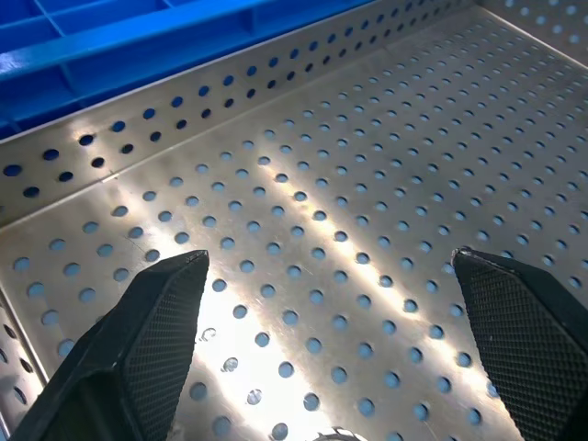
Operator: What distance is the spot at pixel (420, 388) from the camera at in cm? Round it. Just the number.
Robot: 17
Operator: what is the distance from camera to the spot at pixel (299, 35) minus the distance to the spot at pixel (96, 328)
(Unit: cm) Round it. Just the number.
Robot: 16
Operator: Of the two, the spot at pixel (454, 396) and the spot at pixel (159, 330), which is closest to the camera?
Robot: spot at pixel (159, 330)
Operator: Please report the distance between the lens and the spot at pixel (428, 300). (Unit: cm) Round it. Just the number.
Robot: 19
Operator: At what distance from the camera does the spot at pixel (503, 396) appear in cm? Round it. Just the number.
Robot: 8
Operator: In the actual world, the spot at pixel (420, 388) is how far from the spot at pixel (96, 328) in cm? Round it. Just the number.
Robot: 15
